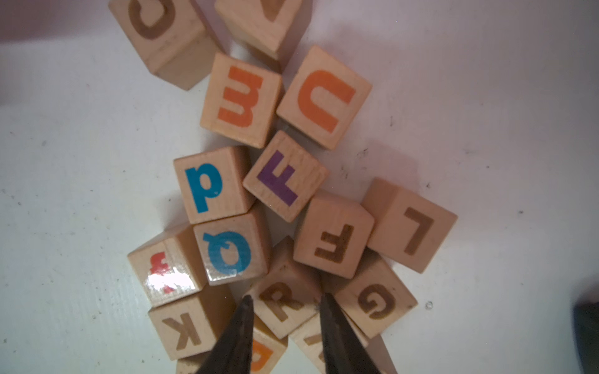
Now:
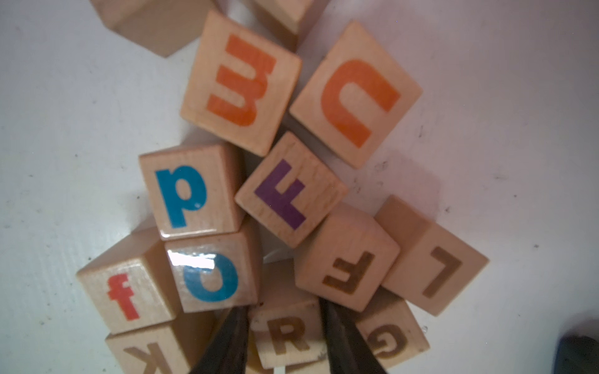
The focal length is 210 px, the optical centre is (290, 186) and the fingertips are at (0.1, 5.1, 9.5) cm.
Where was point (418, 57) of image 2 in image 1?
[377, 64]
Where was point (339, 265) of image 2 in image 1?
[326, 238]
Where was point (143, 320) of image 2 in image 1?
[177, 292]
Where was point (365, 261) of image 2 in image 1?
[347, 232]
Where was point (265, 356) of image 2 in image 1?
[271, 323]
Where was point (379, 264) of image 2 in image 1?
[358, 234]
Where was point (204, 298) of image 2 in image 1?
[224, 271]
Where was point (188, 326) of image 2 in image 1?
[213, 303]
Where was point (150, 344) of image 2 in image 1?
[183, 315]
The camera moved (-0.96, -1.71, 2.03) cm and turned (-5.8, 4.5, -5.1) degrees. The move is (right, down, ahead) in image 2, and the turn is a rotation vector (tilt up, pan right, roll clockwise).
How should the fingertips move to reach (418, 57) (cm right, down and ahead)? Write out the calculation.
Same point in image 1: (377, 64)
Lens distortion: small
Without the rotation = (377, 64) rotated by (5.8, -4.5, 5.1) degrees = (375, 46)
Parallax in x = 375 − 418 = -43 px
Pixels from centre = 375 − 290 = 85 px
Depth = (focal length × move right − pixels from centre × move ahead) ÷ parallax = (210 × (-0.96) − 85 × 2.03) ÷ (-43) = (-201.6 − 172.55) ÷ (-43) = -374.15 ÷ (-43) = 8.7 cm
Right of the camera ≈ 5.3 cm
Down from the camera ≈ -5.0 cm
From the fingertips = (right, down, depth) − fingertips = (5.3, -5.0, 8.7) − (0.1, 5.1, 9.5) = (5.2, -10.1, -0.8) cm
If I closed now, would that point be between the fingertips? no
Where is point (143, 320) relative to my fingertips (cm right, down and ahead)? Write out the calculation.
Same point in image 1: (177, 292)
Lens distortion: small
Without the rotation = (177, 292) rotated by (5.8, -4.5, 5.1) degrees = (152, 260)
Parallax in y = 260 − 320 = -60 px
Pixels from centre = 260 − 186 = 74 px
Depth = (focal length × move down − pixels from centre × move ahead) ÷ parallax = (210 × (-1.71) − 74 × 2.03) ÷ (-60) = (-359.1 − 150.22) ÷ (-60) = -509.32 ÷ (-60) = 8.5 cm
Right of the camera ≈ -6.0 cm
Down from the camera ≈ 5.1 cm
From the fingertips = (right, down, depth) − fingertips = (-6.0, 5.1, 8.5) − (0.1, 5.1, 9.5) = (-6.1, 0.0, -1.0) cm
If I closed now, would that point be between the fingertips? no
